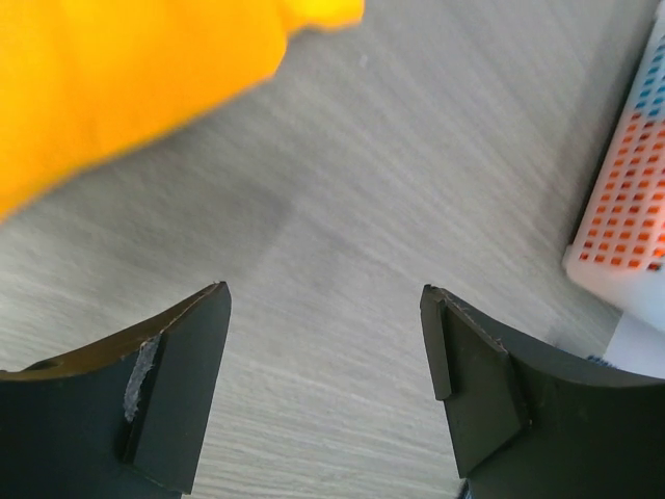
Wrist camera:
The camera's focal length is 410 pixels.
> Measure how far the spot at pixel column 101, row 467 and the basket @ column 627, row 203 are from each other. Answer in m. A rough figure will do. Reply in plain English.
The basket @ column 627, row 203 lies at a distance from the spot at pixel column 101, row 467 of about 0.37 metres.
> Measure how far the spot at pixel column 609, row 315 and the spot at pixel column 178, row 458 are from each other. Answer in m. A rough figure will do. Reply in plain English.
The spot at pixel column 178, row 458 lies at a distance from the spot at pixel column 609, row 315 of about 0.46 metres.
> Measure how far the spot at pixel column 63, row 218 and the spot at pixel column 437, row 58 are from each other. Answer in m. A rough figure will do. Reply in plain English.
The spot at pixel column 437, row 58 lies at a distance from the spot at pixel column 63, row 218 of about 0.22 metres.
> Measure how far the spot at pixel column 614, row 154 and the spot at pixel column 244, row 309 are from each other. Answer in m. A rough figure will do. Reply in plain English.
The spot at pixel column 244, row 309 lies at a distance from the spot at pixel column 614, row 154 of about 0.33 metres.
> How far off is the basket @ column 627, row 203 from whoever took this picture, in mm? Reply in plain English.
Seen from the camera, the basket @ column 627, row 203 lies at a depth of 314 millimetres.
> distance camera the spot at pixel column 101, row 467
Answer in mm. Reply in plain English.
In this image, the depth of the spot at pixel column 101, row 467 is roughly 72 millimetres.
